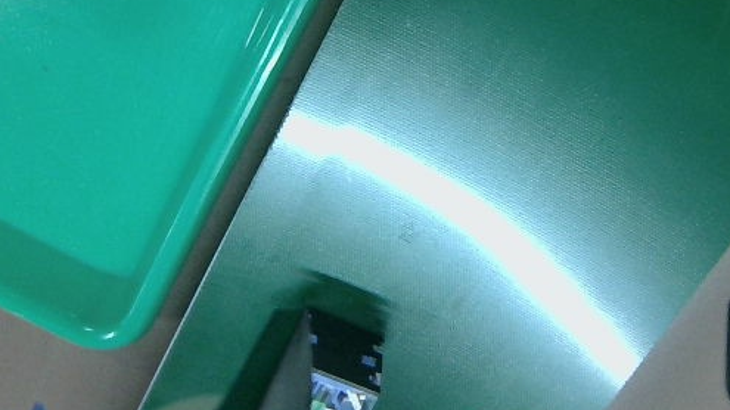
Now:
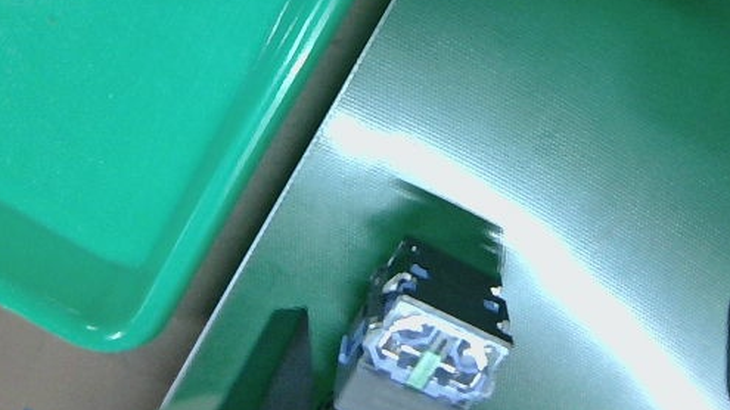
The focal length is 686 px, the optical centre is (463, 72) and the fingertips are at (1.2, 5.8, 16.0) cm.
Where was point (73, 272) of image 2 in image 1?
[71, 281]
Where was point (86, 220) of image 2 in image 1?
[81, 237]
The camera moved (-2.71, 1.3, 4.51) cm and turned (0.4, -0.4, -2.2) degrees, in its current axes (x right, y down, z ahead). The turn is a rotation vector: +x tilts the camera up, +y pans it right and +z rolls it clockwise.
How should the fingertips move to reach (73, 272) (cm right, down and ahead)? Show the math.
Same point in image 1: (71, 281)
Lens distortion: small
Without the rotation = (71, 281) rotated by (-0.4, 0.4, 2.2) degrees = (69, 270)
Shift in x = 69 − 73 = -4 px, too small to triangulate
Estimated depth ≈ 26.4 cm
Right of the camera = (x − centre x) × depth ÷ focal length = (73 − 463) × 26.4 ÷ 686 = -15.0 cm
Down from the camera = (y − centre y) × depth ÷ focal length = (272 − 72) × 26.4 ÷ 686 = 7.7 cm
From the fingertips = (right, down, depth) − fingertips = (-15.0, 7.7, 26.4) − (1.2, 5.8, 16.0) = (-16.2, 1.9, 10.4) cm
Between the fingers? no
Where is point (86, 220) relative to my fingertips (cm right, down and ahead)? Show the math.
Same point in image 1: (81, 237)
Lens distortion: small
Without the rotation = (81, 237) rotated by (-0.4, 0.4, 2.2) degrees = (81, 227)
Shift in y = 227 − 220 = 7 px, too small to triangulate
Estimated depth ≈ 26.6 cm
Right of the camera = (x − centre x) × depth ÷ focal length = (86 − 463) × 26.6 ÷ 686 = -14.6 cm
Down from the camera = (y − centre y) × depth ÷ focal length = (220 − 72) × 26.6 ÷ 686 = 5.7 cm
From the fingertips = (right, down, depth) − fingertips = (-14.6, 5.7, 26.6) − (1.2, 5.8, 16.0) = (-15.8, -0.1, 10.6) cm
Between the fingers? no
